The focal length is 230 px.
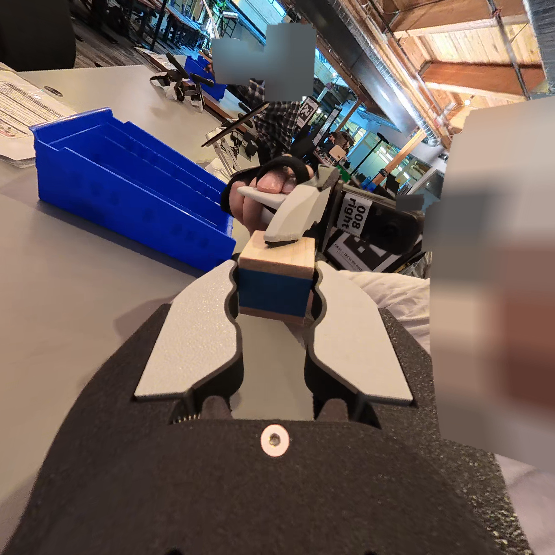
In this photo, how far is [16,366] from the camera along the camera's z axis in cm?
21.2

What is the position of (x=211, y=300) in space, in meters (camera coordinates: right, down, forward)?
(-0.027, 0.009, 0.095)

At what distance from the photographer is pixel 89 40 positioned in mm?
3092

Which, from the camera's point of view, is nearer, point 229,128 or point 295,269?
point 295,269

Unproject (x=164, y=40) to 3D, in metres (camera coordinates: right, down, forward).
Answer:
(-2.355, -4.929, 4.845)

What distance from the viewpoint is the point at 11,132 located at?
15.04 inches

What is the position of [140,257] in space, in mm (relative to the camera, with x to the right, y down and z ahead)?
(-223, -33, 379)

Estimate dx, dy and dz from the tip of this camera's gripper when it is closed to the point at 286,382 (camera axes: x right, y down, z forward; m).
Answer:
(0.015, 0.186, 0.250)

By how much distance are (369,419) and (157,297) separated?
35.3cm

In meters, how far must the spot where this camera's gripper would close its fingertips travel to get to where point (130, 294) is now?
0.275

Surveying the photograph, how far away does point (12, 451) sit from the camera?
18.0cm

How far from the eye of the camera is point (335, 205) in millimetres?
216

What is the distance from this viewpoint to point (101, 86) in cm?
78.7

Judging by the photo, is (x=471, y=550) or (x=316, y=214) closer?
(x=471, y=550)

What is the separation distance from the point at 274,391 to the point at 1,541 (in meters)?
0.277

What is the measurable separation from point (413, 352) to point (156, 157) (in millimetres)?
572

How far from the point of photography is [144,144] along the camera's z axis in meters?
0.467

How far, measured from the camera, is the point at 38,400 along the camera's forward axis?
0.677ft

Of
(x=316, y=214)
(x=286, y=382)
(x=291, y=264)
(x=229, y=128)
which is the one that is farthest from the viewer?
(x=229, y=128)

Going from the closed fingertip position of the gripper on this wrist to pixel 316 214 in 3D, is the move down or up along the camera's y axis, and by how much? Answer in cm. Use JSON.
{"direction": "up", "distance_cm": 3.8}

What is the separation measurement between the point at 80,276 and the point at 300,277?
1.052 feet

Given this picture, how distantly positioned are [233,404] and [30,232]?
0.343 m

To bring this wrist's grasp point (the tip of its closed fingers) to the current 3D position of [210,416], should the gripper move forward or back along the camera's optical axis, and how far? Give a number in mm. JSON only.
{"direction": "back", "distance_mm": 88}

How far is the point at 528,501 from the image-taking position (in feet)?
0.740

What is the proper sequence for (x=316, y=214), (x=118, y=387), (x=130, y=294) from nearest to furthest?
(x=118, y=387) < (x=316, y=214) < (x=130, y=294)

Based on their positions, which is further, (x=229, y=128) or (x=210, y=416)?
(x=229, y=128)

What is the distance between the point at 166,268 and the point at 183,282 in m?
0.037
